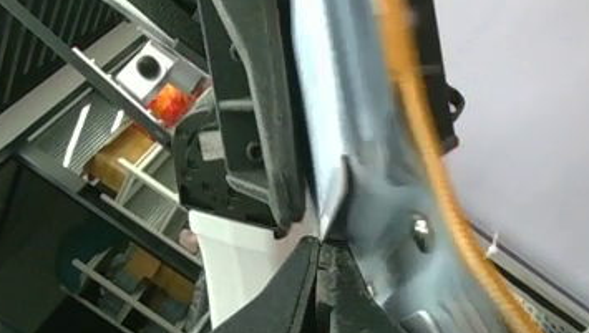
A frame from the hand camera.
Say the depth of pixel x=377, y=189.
13.4cm, roughly.
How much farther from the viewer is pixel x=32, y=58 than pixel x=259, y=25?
Around 429.3cm, I think.
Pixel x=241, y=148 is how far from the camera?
Somewhere near 21.1cm.
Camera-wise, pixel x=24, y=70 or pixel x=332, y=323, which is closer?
Should be pixel x=332, y=323.
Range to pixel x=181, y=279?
It's roughly 465.0cm from the lens.
